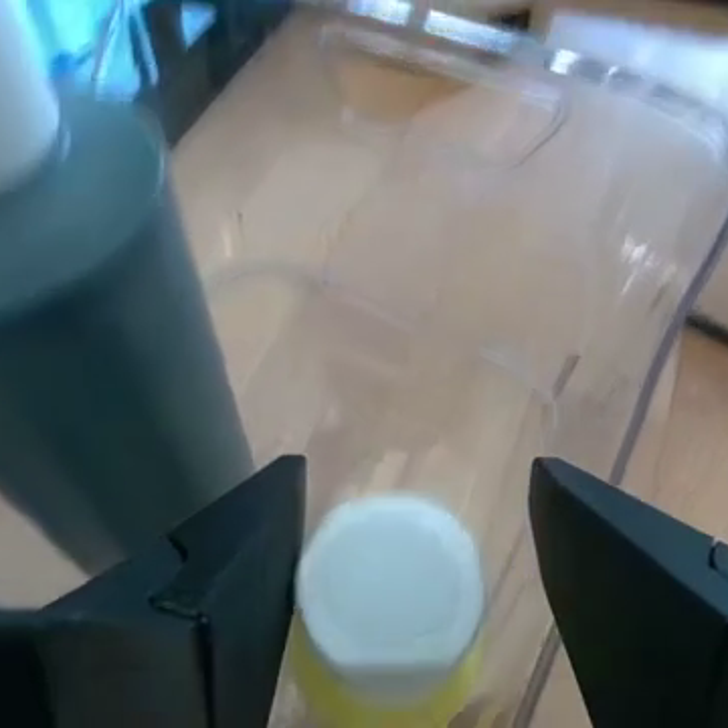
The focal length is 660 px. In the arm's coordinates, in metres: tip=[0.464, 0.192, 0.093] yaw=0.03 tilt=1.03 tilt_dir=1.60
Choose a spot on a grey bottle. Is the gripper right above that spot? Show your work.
Grey bottle: pixel (7, 304)
Spot straight below the gripper: (390, 649)
Offset right in the image: about -0.050 m
Offset up in the image: about -0.001 m
Image right, in the arm's axes = (cos(yaw), sin(yaw)) = (cos(0.03), sin(0.03)) = (1.000, 0.030)
Image up, in the arm's axes = (-sin(yaw), cos(yaw)) = (-0.030, 1.000)
Move = offset right * image right + offset up * image up = -0.050 * (1.000, 0.030) + (-0.001) * (-0.030, 1.000) = (-0.050, -0.003) m
New position = tip + move = (0.464, 0.192) + (-0.050, -0.003) = (0.414, 0.189) m
Length of the move = sqrt((-0.050)^2 + (-0.003)^2) = 0.050 m
Lined up (within 0.02 m)? 0.050 >= 0.02, so no
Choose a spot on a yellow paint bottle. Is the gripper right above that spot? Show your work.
Yellow paint bottle: pixel (387, 605)
Spot straight below the gripper: (390, 649)
Offset right in the image: about -0.006 m
Offset up in the image: about -0.024 m (measured in the arm's xy plane; from this camera angle, the point appears above the landing spot)
Image right, in the arm's axes = (cos(yaw), sin(yaw)) = (cos(0.03), sin(0.03)) = (1.000, 0.030)
Image up, in the arm's axes = (-sin(yaw), cos(yaw)) = (-0.030, 1.000)
Move = offset right * image right + offset up * image up = -0.006 * (1.000, 0.030) + (-0.024) * (-0.030, 1.000) = (-0.005, -0.024) m
New position = tip + move = (0.464, 0.192) + (-0.005, -0.024) = (0.459, 0.168) m
Length of the move = sqrt((-0.005)^2 + (-0.024)^2) = 0.025 m
Lined up (within 0.02 m)? 0.025 >= 0.02, so no
